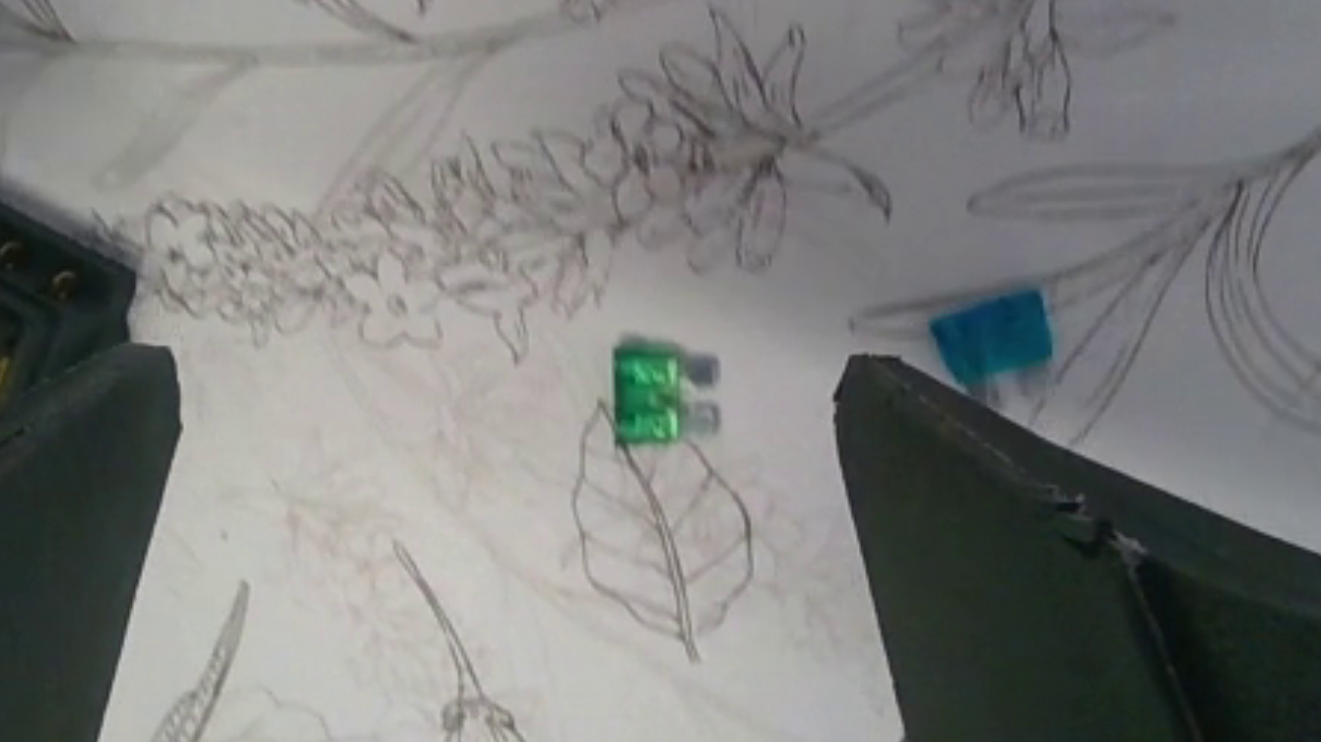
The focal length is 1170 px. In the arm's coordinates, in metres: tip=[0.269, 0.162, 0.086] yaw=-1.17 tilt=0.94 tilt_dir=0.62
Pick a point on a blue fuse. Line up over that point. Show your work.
Blue fuse: pixel (1003, 335)
Going straight down, the gripper lands at: (608, 341)
Error right in the picture ≈ 0.071 m
Error up in the picture ≈ 0.003 m
Picture right, in the arm's axes = (cos(yaw), sin(yaw)) = (cos(-1.17), sin(-1.17)) = (0.390, -0.921)
Picture up, in the arm's axes = (-sin(yaw), cos(yaw)) = (0.921, 0.390)
Move = error right × picture right + error up × picture up = 0.071 × (0.390, -0.921) + 0.003 × (0.921, 0.390) = (0.030, -0.064) m
Goal = tip + move = (0.269, 0.162) + (0.030, -0.064) = (0.299, 0.098) m
Length of the move = √(0.030² + (-0.064)²) = 0.071 m
Lined up already (within 0.02 m)? 0.071 ≥ 0.02, so no
